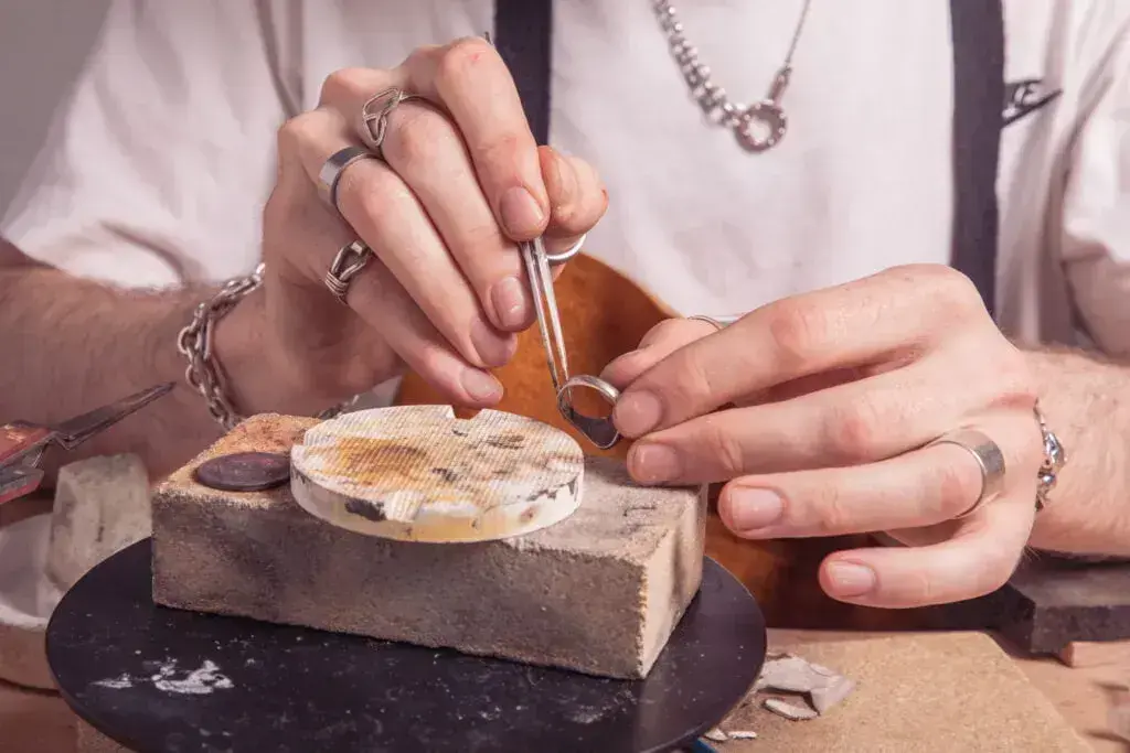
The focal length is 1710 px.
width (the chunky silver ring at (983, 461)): 2.4cm
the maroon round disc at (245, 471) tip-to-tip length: 2.9cm
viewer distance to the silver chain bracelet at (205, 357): 72.0cm
